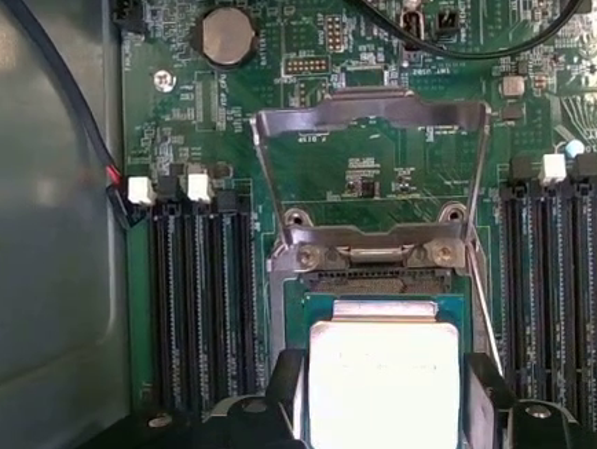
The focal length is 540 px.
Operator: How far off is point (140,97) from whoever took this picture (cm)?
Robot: Close to 20.2 centimeters.
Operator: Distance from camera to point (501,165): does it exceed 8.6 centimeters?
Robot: yes
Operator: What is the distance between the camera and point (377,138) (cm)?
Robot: Roughly 19.0 centimeters from the viewpoint.
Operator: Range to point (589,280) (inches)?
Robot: It's about 6.9 inches away.
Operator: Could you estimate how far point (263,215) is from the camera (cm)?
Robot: 19.7 centimeters or so.
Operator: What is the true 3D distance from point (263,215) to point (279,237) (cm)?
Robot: Straight line: 1.1 centimeters.
